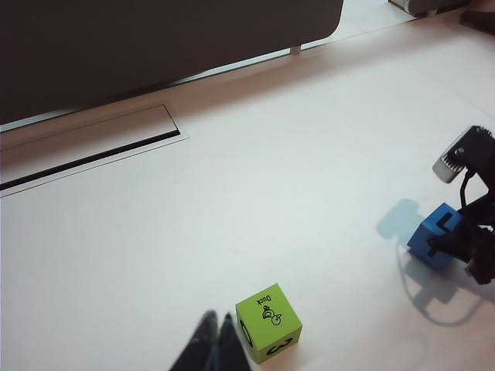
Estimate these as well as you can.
I need to line up with the blue block @ (435, 234). How far sideways? In centimeters, please. Positive means right. Answer: 21.9
Going 60 cm along the direction the fingers point: short of the blue block @ (435, 234) still? Answer yes or no. Answer: No.
